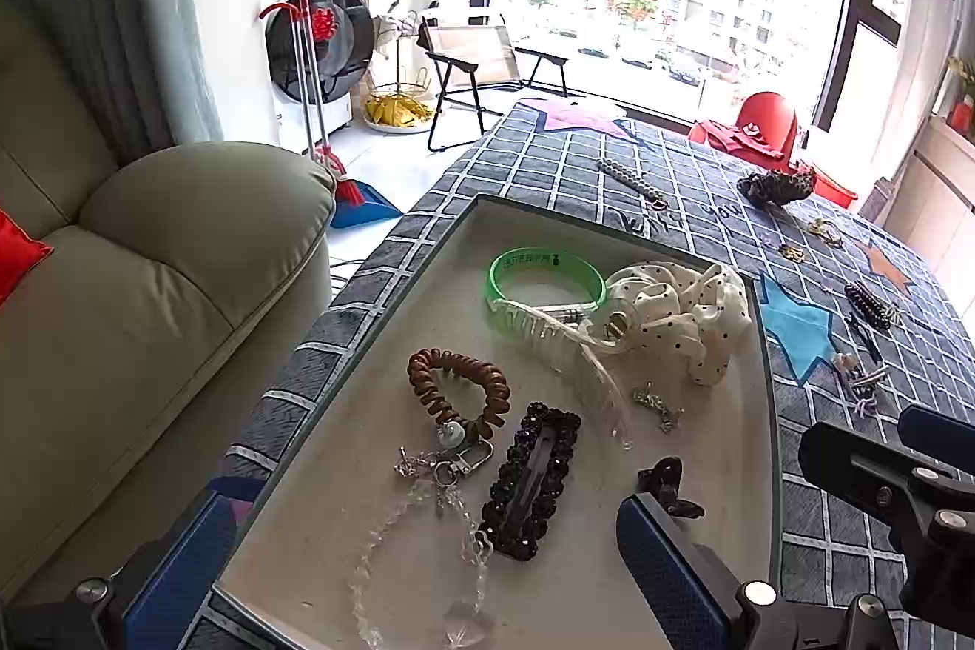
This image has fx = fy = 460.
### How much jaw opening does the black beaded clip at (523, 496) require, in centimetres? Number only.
2.9

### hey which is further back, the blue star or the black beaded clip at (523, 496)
blue star

